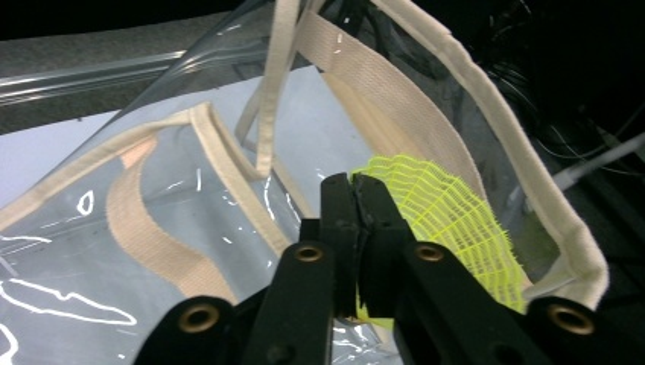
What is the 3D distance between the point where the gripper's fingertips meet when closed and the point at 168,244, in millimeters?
100

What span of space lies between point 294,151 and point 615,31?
4.650ft

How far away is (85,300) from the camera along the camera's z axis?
22.8cm

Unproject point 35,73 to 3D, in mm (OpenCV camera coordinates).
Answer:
(-856, -324, 983)

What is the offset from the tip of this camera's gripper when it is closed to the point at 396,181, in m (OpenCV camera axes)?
(0.027, -0.007, 0.048)

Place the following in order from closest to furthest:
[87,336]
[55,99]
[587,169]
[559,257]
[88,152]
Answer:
1. [559,257]
2. [88,152]
3. [87,336]
4. [55,99]
5. [587,169]

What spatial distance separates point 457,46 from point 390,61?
0.045 meters

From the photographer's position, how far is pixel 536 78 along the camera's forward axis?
1.494 m

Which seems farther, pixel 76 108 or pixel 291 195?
pixel 76 108

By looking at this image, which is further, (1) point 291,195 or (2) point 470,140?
(1) point 291,195

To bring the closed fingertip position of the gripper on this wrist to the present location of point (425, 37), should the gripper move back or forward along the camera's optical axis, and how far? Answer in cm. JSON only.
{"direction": "forward", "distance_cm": 4.5}

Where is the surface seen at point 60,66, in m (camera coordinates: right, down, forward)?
(-0.807, -0.357, 1.011)

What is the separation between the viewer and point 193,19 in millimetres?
1214

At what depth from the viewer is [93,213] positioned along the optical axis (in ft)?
0.814

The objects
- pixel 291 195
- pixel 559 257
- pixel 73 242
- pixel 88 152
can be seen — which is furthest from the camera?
pixel 291 195

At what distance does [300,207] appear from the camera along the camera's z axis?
30.3 cm

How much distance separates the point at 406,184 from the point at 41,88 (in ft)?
4.042

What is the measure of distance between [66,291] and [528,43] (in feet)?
6.081

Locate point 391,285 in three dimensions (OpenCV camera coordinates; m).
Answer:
(0.017, 0.025, 0.081)

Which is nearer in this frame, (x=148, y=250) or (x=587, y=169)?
(x=148, y=250)

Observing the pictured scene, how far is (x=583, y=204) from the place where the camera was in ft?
4.387

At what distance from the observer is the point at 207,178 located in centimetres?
28.7

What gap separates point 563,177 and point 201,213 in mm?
1518

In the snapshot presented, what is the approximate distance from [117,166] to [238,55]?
4.01 inches

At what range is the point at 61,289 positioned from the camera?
22.6 centimetres

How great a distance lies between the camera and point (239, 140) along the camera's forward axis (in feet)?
0.704

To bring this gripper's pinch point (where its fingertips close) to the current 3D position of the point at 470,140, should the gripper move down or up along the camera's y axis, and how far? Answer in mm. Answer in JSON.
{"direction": "up", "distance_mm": 27}
